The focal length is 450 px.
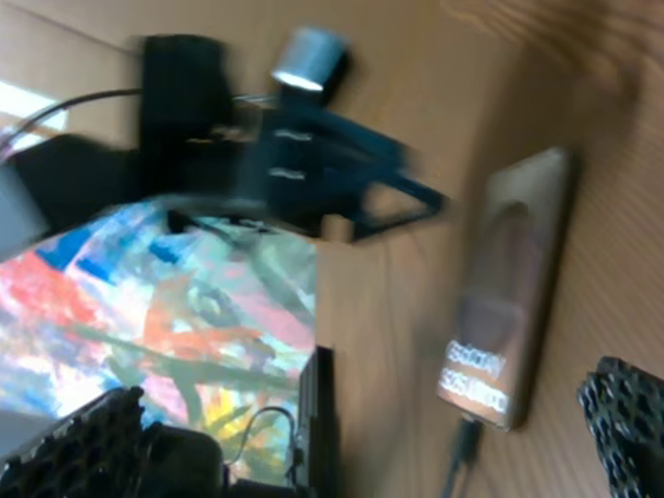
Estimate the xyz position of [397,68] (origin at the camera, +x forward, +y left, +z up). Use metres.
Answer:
(0.706, -0.105, 0.287)

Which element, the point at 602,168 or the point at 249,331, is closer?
the point at 602,168

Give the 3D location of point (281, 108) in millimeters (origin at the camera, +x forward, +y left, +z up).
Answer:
(244, 27, 76)

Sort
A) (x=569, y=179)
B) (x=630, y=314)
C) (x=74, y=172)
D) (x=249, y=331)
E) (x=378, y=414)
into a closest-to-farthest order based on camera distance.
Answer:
(x=630, y=314)
(x=569, y=179)
(x=74, y=172)
(x=378, y=414)
(x=249, y=331)

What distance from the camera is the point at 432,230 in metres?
0.402

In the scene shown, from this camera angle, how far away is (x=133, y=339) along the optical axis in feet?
3.529

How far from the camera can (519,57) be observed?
1.146ft

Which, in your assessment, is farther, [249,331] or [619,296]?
[249,331]

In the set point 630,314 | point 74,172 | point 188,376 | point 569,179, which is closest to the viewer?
point 630,314

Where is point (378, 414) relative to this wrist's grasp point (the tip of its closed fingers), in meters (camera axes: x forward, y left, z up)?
(0.290, -0.037, -0.108)

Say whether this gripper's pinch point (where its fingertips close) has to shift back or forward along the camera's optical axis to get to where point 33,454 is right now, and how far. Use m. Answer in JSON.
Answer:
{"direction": "back", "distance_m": 0.025}

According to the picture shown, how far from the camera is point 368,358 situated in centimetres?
44.4

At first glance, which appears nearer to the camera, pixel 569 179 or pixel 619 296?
pixel 619 296

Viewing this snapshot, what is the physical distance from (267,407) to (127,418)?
3.903 feet

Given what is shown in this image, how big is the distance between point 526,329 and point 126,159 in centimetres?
26.7

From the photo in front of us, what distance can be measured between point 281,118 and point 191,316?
0.877m

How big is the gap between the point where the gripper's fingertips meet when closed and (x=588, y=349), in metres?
0.157

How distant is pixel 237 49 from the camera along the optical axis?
2.307ft

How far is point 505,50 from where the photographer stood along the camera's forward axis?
377 mm

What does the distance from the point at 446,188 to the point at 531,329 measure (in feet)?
0.636

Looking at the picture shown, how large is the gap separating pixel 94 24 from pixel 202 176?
0.562 meters

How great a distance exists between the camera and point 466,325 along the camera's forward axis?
0.286 meters

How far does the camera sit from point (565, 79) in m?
0.285

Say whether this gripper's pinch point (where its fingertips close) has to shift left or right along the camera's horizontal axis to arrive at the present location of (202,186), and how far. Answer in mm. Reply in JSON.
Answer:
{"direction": "left", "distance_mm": 89}

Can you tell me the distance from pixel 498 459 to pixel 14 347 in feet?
3.956

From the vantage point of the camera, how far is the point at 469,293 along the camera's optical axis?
0.298 metres

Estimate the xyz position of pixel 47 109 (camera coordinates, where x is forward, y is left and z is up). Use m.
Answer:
(0.770, 0.481, 0.236)
